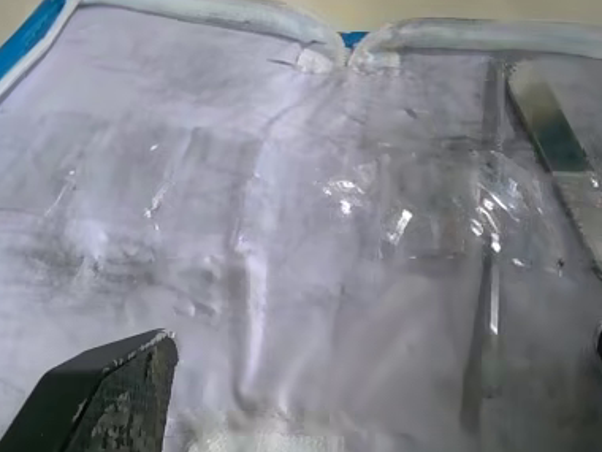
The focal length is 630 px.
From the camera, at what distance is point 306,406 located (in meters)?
0.101

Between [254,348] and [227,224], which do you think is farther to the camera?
[227,224]

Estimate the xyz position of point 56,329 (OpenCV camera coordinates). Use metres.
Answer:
(-0.044, 0.019, 0.114)

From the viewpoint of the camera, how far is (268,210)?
0.444 ft

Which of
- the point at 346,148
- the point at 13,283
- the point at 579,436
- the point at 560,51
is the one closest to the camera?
the point at 579,436

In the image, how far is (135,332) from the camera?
11.2 centimetres

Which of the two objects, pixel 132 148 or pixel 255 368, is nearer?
pixel 255 368

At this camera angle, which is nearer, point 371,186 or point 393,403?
point 393,403

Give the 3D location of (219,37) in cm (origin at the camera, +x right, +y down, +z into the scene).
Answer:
(-2.4, -5.7, 19.4)

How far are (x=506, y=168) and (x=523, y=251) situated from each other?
1.07 inches

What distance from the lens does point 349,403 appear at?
0.101 meters

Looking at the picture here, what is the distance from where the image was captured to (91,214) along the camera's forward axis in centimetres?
13.6

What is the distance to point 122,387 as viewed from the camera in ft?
0.251

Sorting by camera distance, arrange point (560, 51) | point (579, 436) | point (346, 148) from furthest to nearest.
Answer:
point (560, 51)
point (346, 148)
point (579, 436)

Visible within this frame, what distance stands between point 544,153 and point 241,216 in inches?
2.88

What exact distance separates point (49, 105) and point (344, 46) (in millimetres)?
85

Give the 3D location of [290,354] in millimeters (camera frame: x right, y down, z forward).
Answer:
(-2, 23, 109)

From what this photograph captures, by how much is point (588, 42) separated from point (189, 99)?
12.0 centimetres

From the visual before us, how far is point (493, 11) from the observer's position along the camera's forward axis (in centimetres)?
22.1

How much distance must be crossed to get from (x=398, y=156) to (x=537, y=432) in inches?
2.93

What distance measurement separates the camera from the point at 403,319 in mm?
113

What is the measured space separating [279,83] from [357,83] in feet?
0.070

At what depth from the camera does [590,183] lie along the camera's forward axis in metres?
0.138
